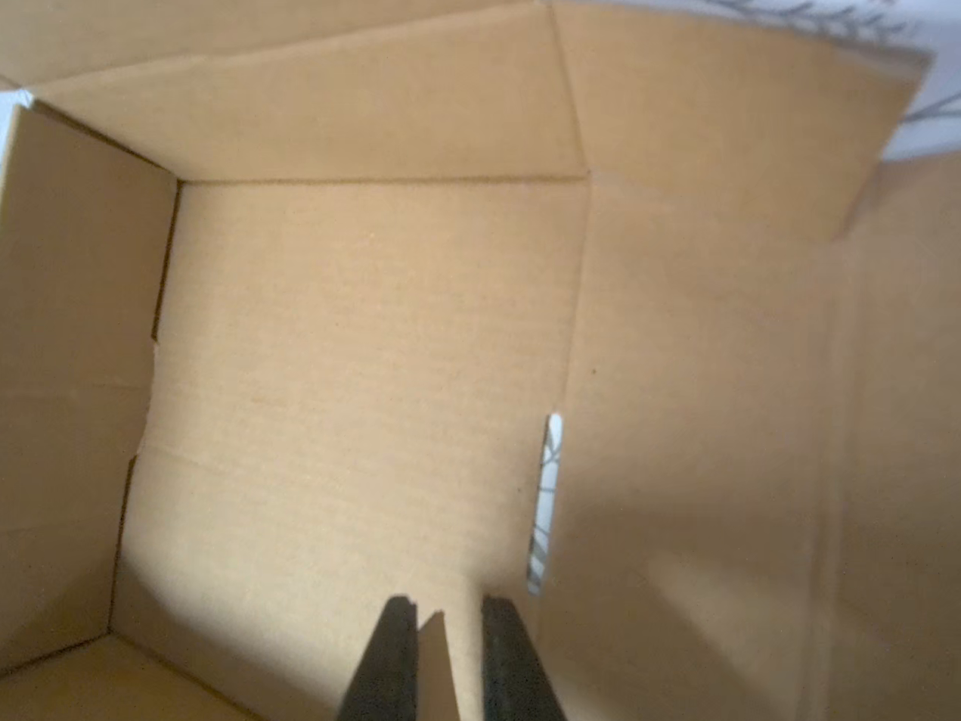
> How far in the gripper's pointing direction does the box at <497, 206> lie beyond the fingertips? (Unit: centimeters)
About 6 cm.
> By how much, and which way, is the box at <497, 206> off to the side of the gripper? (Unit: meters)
0.01 m to the right to line up with the box at <497, 206>.
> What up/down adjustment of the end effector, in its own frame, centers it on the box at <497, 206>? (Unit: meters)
The up/down offset of the box at <497, 206> from the tool axis, in the gripper frame, is 0.06 m up.
